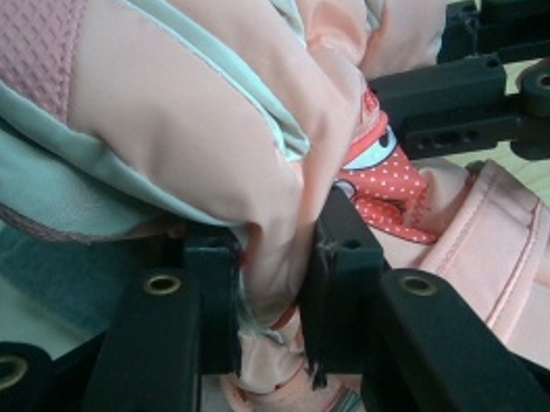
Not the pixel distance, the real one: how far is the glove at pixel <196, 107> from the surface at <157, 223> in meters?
0.025 metres
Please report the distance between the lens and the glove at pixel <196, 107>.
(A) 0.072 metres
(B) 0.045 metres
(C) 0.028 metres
(A) 0.072 metres
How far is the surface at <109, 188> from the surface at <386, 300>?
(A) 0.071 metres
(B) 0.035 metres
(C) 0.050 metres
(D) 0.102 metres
(C) 0.050 metres
